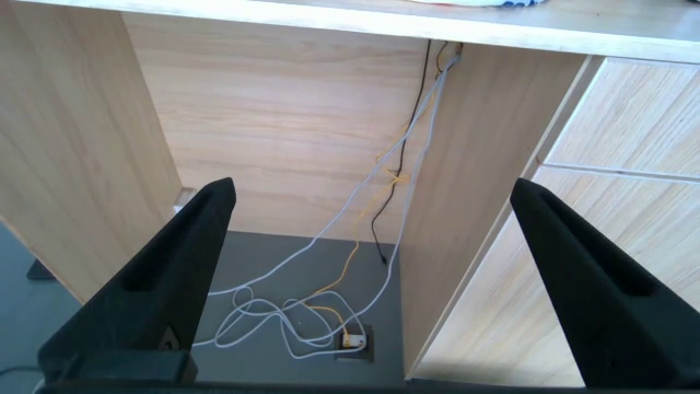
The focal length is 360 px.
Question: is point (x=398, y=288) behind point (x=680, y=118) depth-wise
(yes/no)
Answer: Yes.

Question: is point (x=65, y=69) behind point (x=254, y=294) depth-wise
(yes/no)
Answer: No.

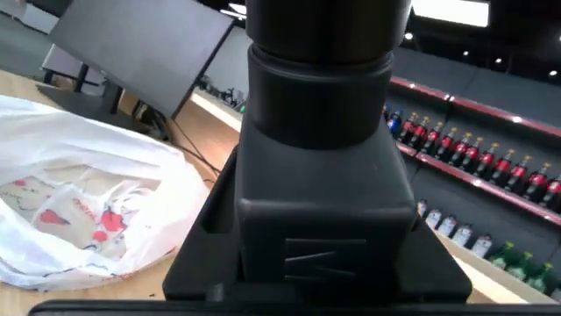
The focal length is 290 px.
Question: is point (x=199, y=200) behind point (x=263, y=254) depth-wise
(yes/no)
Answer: Yes.

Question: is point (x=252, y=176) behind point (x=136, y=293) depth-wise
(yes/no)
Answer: No.

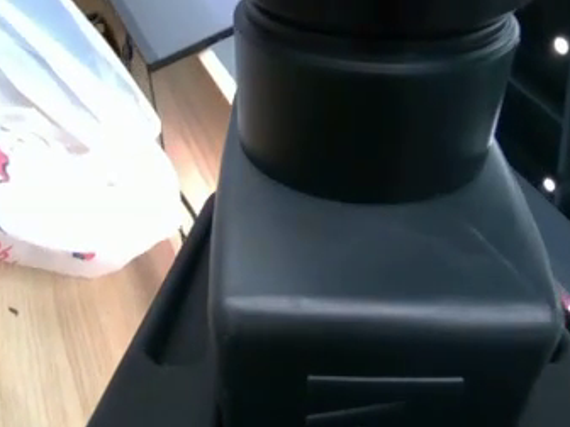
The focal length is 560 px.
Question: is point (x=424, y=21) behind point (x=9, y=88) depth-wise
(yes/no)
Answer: No.

